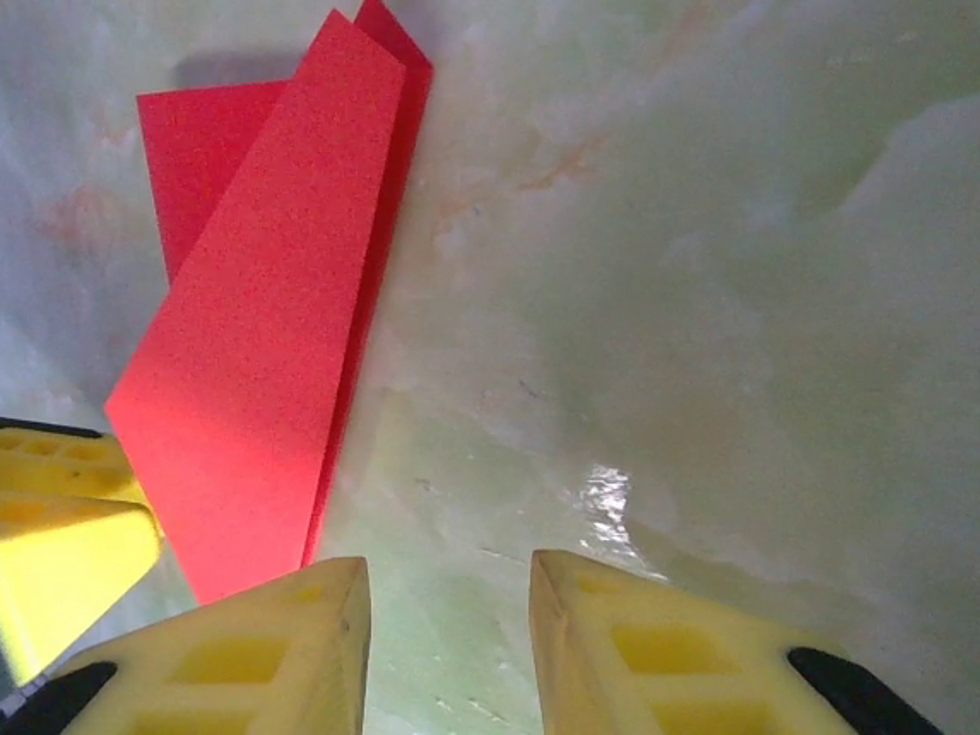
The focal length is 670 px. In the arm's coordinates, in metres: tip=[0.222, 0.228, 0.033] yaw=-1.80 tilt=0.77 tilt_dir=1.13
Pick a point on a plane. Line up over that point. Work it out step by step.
Plane: at (264, 359)
Where the gripper would land: (544, 519)
Error right in the image: about -0.057 m
Error up in the image: about 0.020 m
Image right, in the arm's axes = (cos(yaw), sin(yaw)) = (cos(-1.80), sin(-1.80)) = (-0.227, -0.974)
Image up, in the arm's axes = (-sin(yaw), cos(yaw)) = (0.974, -0.227)
Move = error right * image right + error up * image up = -0.057 * (-0.227, -0.974) + 0.020 * (0.974, -0.227) = (0.032, 0.051) m
Goal = tip + move = (0.222, 0.228) + (0.032, 0.051) = (0.254, 0.279) m
Distance to move = sqrt(0.032^2 + 0.051^2) = 0.060 m
Already lined up (within 0.02 m)? 0.060 >= 0.02, so no
